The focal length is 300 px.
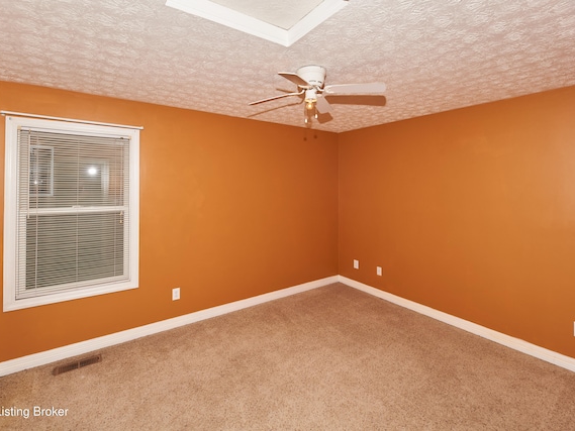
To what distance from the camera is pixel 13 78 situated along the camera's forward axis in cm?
231

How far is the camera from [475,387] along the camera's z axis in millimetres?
2398

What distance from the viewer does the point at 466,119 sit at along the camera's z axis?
10.7 feet

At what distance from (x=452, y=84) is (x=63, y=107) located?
332cm

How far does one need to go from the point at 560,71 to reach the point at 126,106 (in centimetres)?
360

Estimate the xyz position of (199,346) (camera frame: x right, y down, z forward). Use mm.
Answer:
(-857, 1278, 2925)

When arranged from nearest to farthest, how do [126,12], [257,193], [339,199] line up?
[126,12] < [257,193] < [339,199]

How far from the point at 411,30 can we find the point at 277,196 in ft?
8.78

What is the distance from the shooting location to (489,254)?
318cm

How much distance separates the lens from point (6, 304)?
7.97 feet

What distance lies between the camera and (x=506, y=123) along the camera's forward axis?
2.98 metres

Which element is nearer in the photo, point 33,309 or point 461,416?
point 461,416

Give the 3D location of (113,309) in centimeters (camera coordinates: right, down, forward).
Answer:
(-172, 93, 294)

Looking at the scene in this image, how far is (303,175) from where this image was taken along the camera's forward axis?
4361 mm

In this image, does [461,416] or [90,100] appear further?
[90,100]

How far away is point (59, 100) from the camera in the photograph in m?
2.58

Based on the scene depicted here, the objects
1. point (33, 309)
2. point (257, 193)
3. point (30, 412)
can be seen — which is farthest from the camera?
point (257, 193)

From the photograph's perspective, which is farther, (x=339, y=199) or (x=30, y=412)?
(x=339, y=199)

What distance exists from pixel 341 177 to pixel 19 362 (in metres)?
4.25

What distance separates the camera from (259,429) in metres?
1.95

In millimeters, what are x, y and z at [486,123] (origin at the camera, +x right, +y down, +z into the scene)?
(1999, -924, 3119)

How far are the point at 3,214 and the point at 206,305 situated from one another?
2073 mm

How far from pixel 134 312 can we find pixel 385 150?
357 cm
